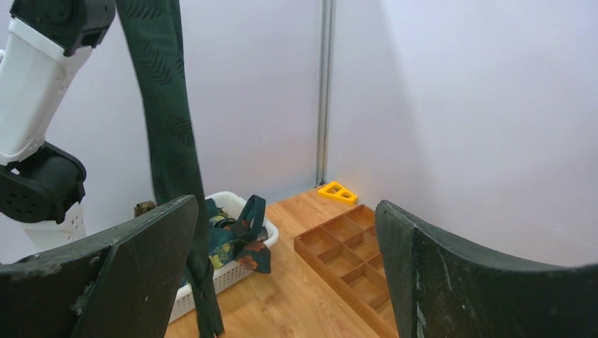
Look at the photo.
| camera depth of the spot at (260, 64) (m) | 0.868 |
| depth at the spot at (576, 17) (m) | 0.467 |
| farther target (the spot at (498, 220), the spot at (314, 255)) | spot at (314, 255) |
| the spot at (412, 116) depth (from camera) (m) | 0.759 |
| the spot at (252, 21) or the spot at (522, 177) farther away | spot at (252, 21) |
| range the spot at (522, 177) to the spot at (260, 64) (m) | 0.688 |
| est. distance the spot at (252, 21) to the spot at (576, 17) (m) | 0.667 |
